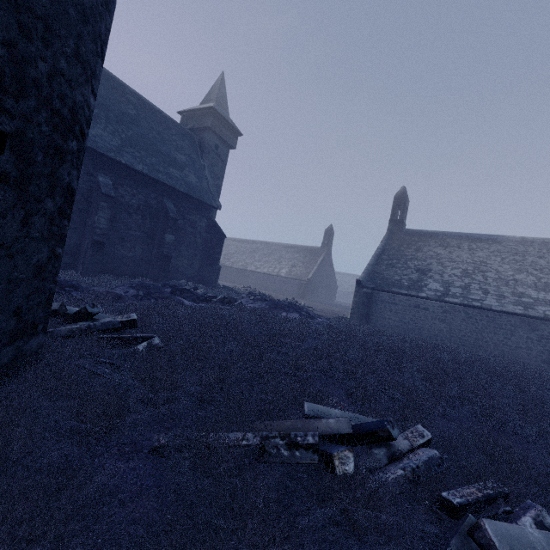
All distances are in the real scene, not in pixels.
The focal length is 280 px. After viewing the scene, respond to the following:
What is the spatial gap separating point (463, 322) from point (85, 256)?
895 inches

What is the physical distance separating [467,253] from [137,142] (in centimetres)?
2510

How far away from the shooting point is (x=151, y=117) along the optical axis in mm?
20156

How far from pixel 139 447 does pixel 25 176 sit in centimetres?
296

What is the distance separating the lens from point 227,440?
2592mm

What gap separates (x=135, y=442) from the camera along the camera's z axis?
2934 millimetres

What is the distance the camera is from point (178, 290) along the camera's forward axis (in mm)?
13383

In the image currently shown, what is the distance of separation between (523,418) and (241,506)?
5840 millimetres

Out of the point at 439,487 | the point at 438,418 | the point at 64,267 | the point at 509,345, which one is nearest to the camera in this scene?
the point at 439,487

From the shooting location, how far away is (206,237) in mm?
22516

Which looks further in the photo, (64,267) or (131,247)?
(131,247)

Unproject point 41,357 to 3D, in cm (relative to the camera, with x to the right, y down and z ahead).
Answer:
(-332, 118, 391)

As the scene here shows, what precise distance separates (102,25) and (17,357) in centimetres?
438

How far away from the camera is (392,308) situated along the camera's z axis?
19.8 metres

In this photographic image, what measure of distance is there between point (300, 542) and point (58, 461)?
73.3 inches

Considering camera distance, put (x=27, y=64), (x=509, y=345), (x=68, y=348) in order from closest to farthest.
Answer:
(x=27, y=64) → (x=68, y=348) → (x=509, y=345)

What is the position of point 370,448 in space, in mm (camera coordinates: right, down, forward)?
(1160, 2097, 3330)

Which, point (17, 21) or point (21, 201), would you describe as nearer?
point (17, 21)

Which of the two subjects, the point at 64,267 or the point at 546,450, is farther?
the point at 64,267

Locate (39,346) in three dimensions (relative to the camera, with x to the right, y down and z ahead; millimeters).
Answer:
(-3193, 971, 3723)

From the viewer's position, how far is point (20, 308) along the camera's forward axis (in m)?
3.08

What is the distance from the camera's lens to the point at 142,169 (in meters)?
16.9

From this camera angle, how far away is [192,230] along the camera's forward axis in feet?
69.8
